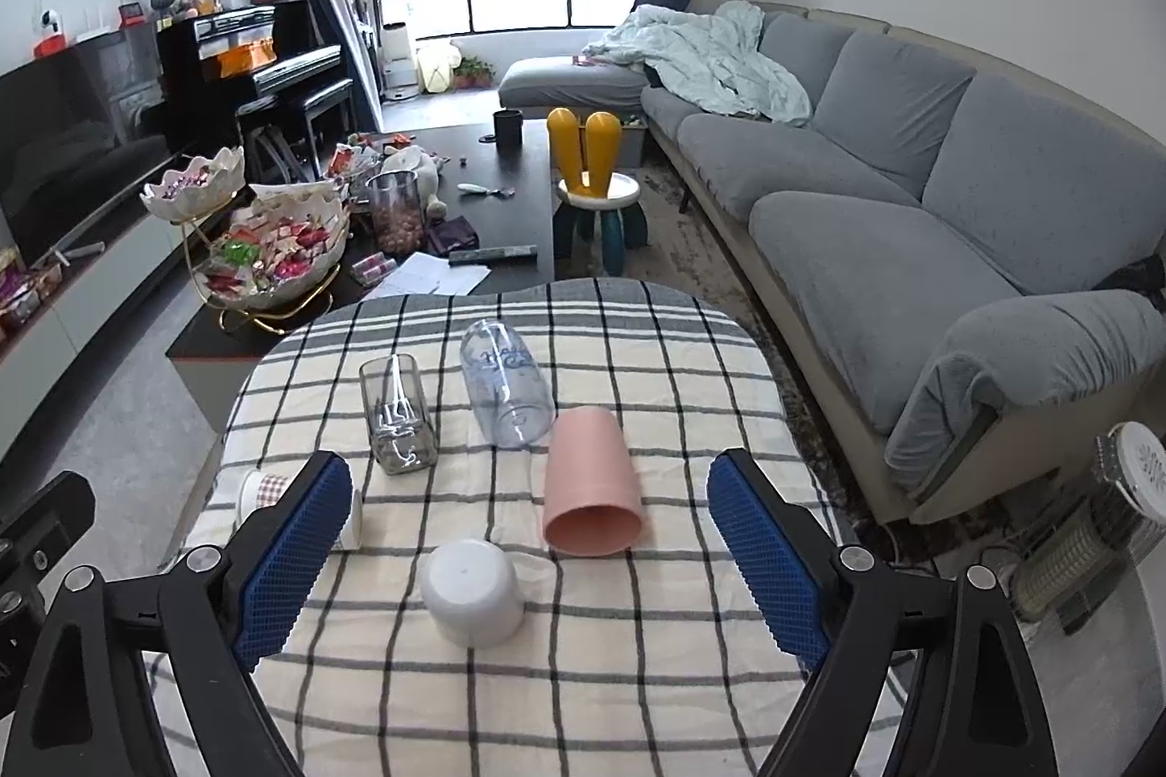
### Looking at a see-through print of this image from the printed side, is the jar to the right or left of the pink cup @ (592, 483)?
left

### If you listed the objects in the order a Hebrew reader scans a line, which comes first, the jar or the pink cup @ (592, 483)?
the pink cup

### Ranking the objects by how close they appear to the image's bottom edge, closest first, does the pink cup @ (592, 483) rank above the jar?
yes

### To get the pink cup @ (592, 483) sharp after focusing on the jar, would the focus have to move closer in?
yes

